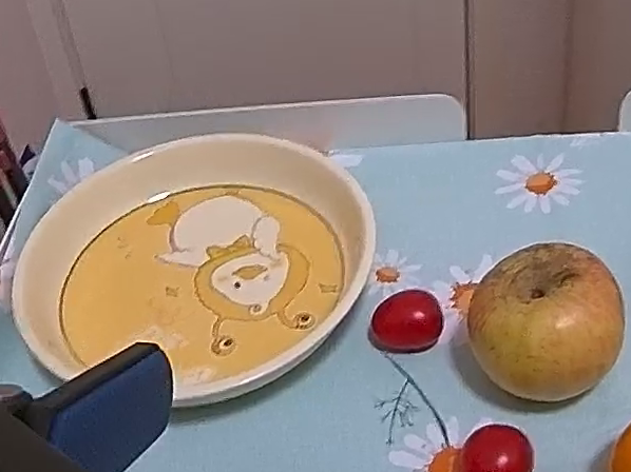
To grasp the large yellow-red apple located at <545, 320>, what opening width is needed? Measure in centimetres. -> 7.1 cm
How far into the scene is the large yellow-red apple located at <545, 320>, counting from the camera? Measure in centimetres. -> 32.6 cm
